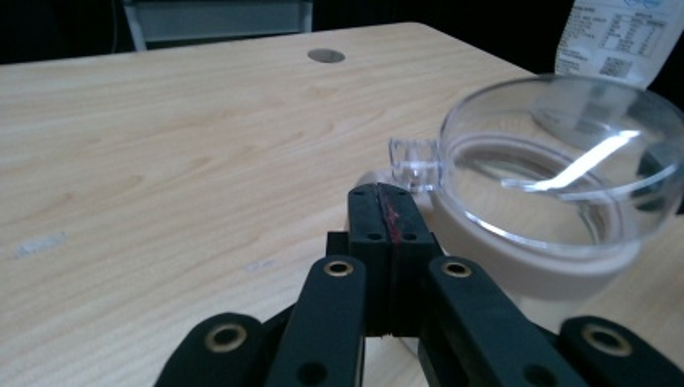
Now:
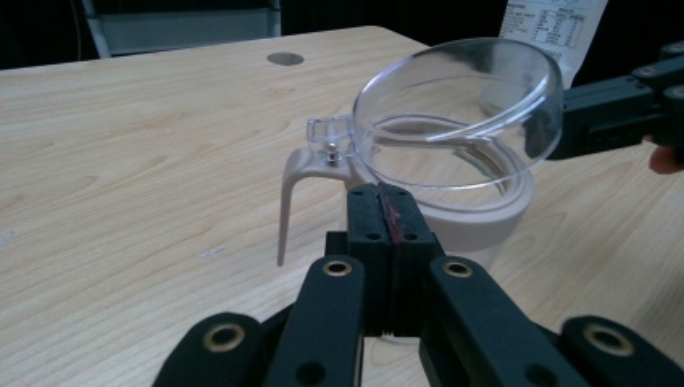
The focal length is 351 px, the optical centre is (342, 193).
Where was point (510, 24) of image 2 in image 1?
[575, 29]
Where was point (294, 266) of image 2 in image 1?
hidden
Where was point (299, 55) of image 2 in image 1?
[339, 52]
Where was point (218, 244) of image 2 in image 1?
[266, 256]
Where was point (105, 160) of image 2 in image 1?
[150, 159]
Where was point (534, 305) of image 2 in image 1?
hidden
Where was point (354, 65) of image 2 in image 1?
[396, 64]
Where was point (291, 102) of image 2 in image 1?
[334, 103]
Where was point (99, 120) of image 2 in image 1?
[143, 116]
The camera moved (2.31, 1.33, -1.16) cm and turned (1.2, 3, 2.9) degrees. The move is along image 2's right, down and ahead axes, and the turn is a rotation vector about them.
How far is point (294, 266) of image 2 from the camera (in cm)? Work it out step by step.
In image 1: hidden, so can't triangulate
Estimated depth ≈ 21.3 cm
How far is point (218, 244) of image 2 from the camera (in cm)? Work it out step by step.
In image 1: (266, 256)
Lens distortion: small
With the camera's turn undone = (266, 256) rotated by (-1.2, -3, -2.9) degrees = (250, 269)
Shift in x = 250 - 218 = 32 px
Pixels from centre = 250 - 342 = -92 px
Depth = (focal length * move right - pixels from centre * move ahead) / shift = (351 * 2.31 - (-92) * (-1.16)) / 32 = (810.81 - 106.72) / 32 = 704.09 / 32 = 22.0 cm
